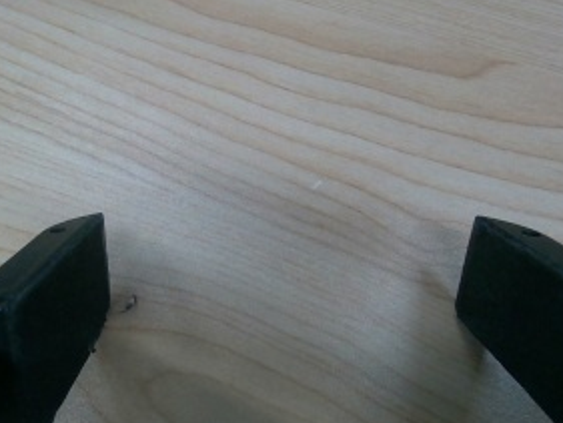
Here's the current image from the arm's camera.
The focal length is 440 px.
Is the camera more than 70 millimetres away from pixel 427,83?
yes
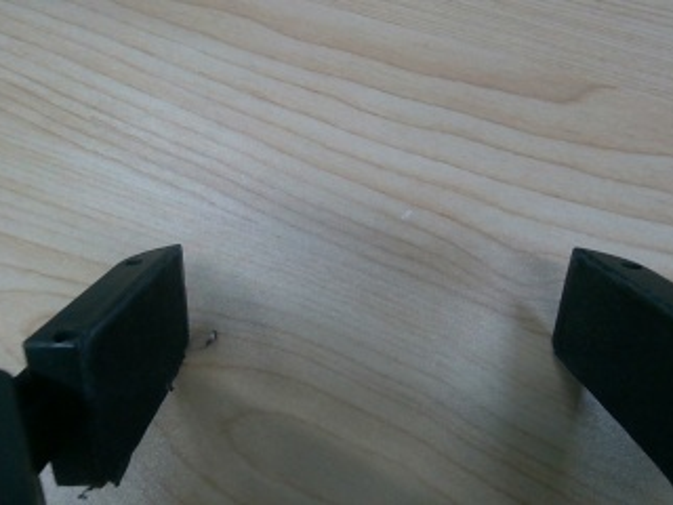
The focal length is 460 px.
Is the camera more than 40 millimetres away from pixel 148,485?
yes
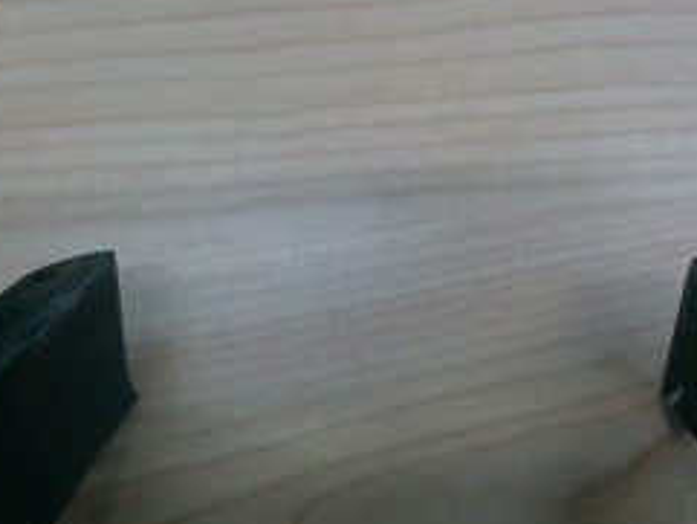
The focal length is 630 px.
Is the camera more than 200 millimetres away from pixel 617,88?
no
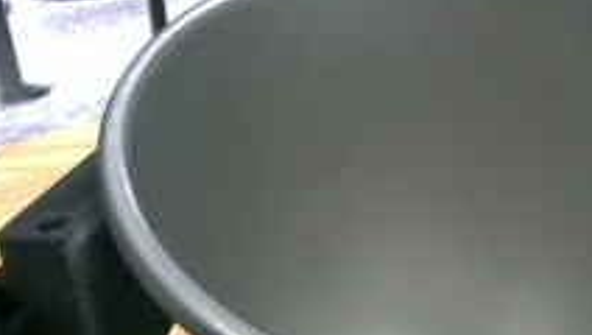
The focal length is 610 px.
Is the camera more than 200 millimetres away from pixel 79,135?
yes
